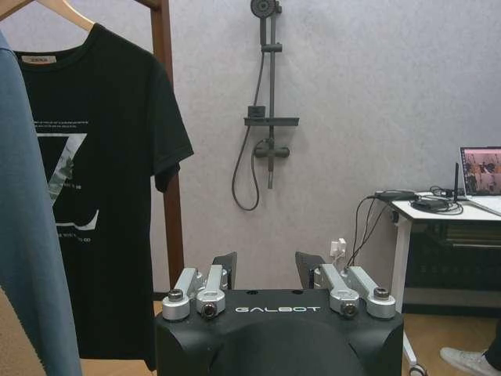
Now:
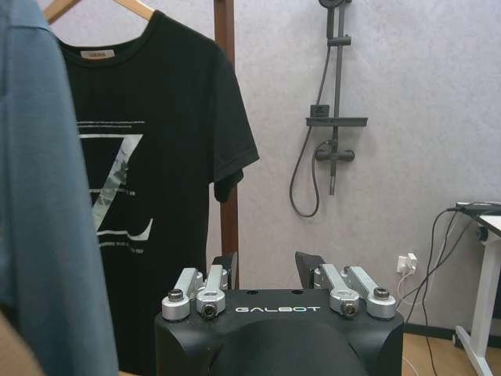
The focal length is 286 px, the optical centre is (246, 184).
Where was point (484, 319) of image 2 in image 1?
[399, 289]
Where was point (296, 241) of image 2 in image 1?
[240, 234]
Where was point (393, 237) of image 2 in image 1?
[325, 225]
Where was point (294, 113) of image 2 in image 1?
[233, 114]
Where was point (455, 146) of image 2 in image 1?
[372, 142]
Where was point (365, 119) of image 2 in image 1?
[297, 119]
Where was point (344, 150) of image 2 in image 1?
[280, 148]
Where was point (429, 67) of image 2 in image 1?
[349, 74]
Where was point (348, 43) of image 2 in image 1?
[280, 50]
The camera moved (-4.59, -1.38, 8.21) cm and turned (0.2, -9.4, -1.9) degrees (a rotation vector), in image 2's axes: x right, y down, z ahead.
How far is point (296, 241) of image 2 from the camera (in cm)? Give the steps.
Match in image 1: (240, 234)
Lens distortion: small
With the camera's turn undone = (240, 234) rotated by (-0.2, 9.4, 1.9) degrees = (286, 236)
Parallax in x = 286 - 296 = -10 px
Pixels from centre = 286 - 246 = 40 px
Depth = (focal length * move right - pixels from centre * move ahead) / parallax = (286 * (-4.59) - 40 * 8.21) / (-10) = (-1312.74 - 328.4) / (-10) = -1641.14 / (-10) = 164.1 cm
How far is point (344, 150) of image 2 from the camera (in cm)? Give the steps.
Match in image 1: (280, 148)
Lens distortion: small
With the camera's turn undone = (280, 148) rotated by (-0.2, 9.4, 1.9) degrees = (330, 150)
Parallax in x = 330 - 344 = -14 px
Pixels from centre = 330 - 246 = 84 px
Depth = (focal length * move right - pixels from centre * move ahead) / parallax = (286 * (-4.59) - 84 * 8.21) / (-14) = (-1312.74 - 689.64) / (-14) = -2002.38 / (-14) = 143.0 cm
